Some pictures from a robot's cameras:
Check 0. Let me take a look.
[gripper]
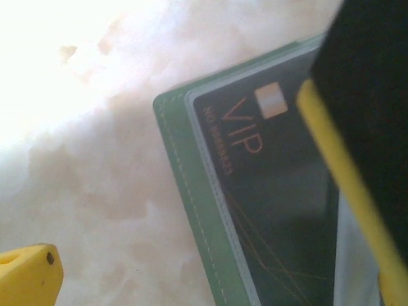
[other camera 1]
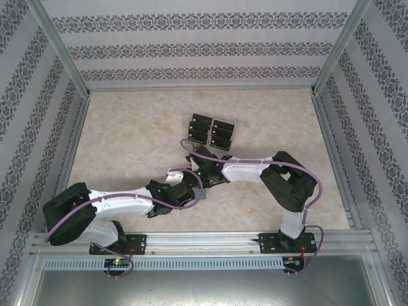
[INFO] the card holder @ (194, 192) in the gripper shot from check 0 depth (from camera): 11.5 centimetres
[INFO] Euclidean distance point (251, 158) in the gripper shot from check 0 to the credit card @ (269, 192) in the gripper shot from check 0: 1.3 centimetres
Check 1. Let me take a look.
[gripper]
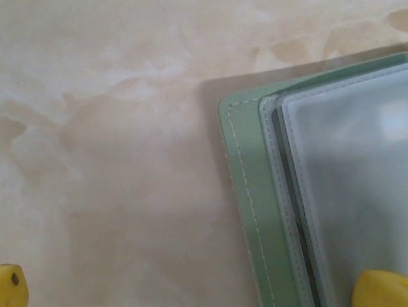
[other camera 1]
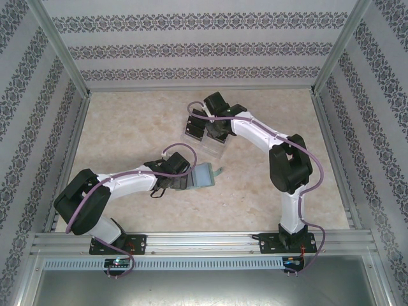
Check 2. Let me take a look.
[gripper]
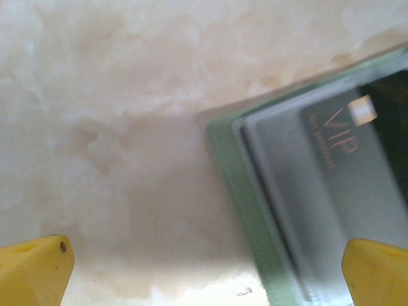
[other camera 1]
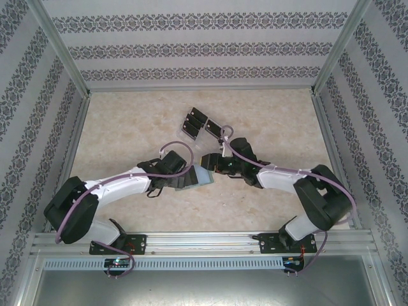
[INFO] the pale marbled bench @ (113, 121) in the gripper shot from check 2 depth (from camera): 13.8 centimetres
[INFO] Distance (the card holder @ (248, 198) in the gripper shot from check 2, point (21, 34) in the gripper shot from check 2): 14.4 centimetres
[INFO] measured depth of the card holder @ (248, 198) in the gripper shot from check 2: 13.1 centimetres
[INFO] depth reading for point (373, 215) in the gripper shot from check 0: 3.8 centimetres
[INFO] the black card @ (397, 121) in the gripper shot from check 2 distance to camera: 11.8 centimetres
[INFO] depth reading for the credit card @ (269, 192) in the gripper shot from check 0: 10.7 centimetres
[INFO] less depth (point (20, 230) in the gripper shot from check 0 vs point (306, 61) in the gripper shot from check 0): Point (306, 61) in the gripper shot from check 0
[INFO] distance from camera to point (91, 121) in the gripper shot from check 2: 13.8 centimetres
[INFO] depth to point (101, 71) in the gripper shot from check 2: 13.9 centimetres
